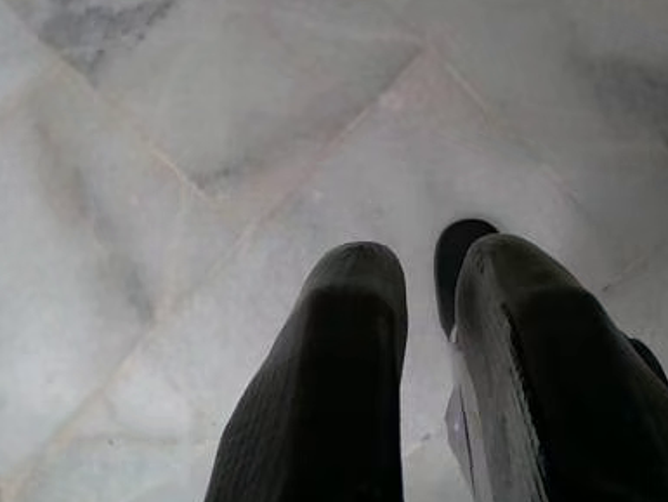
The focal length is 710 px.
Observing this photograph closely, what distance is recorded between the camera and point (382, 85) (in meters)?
0.652

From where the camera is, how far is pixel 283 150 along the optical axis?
67.0 cm

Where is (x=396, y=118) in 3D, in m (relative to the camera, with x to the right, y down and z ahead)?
(0.059, -0.124, 0.653)

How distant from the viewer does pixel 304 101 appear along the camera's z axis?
0.664 m

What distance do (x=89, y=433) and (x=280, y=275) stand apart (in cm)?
24.9

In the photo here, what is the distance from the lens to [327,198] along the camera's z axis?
2.190 feet

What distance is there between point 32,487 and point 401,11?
0.591 m

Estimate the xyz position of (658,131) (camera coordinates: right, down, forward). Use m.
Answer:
(0.297, -0.109, 0.622)

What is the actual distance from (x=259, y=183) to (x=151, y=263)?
5.19 inches

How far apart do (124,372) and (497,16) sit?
19.44 inches

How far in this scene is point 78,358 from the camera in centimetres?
71.6

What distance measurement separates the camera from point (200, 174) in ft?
2.242

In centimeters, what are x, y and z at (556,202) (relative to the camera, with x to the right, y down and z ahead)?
(20.5, -4.5, 63.9)

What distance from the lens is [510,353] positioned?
70mm

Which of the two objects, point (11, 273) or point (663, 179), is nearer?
point (663, 179)

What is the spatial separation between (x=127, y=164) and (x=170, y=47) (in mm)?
120

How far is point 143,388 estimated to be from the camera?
2.323 ft

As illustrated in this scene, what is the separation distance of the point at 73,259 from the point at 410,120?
355 mm

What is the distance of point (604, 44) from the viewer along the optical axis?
622 millimetres

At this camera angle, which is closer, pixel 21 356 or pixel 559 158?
pixel 559 158
